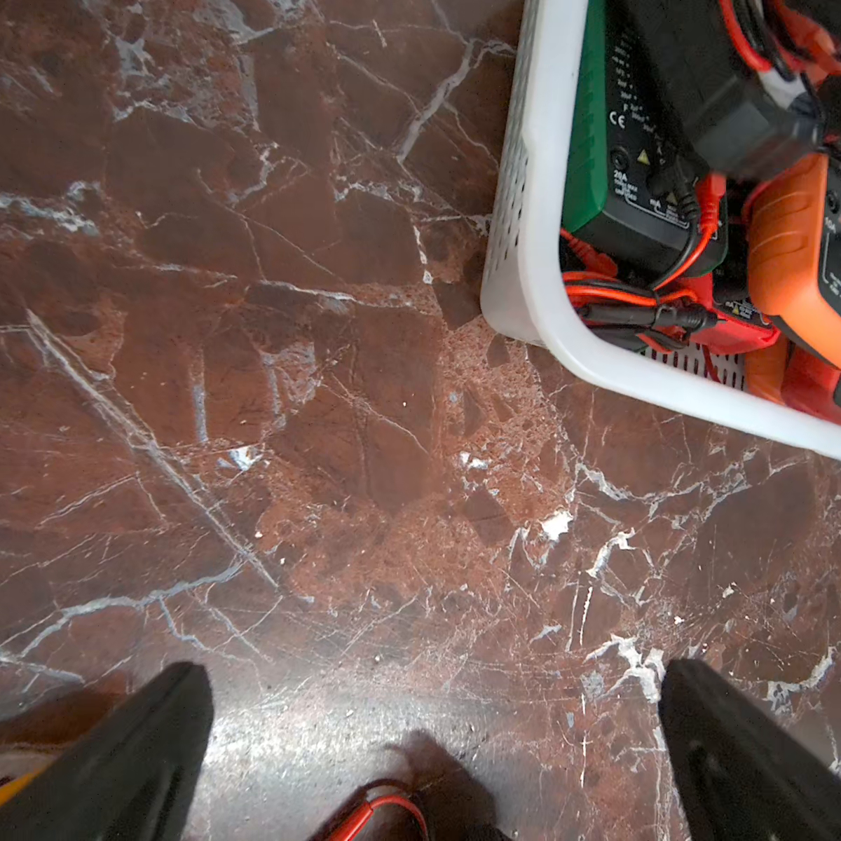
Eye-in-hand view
Operator: For alignment with the basket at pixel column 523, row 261, what lateral step should the arm take? Use inches. Round it. Count right as positive.
Robot: 1
Operator: State the lateral offset of the marble at pixel column 159, row 418 with respect to the gripper tips. Use inches. Round it. Use signs: + is right.
Robot: -4
Operator: Please estimate how far the marble at pixel column 159, row 418 lies ahead of the gripper tips along its pointing axis. Use inches. Round it.
Robot: 4
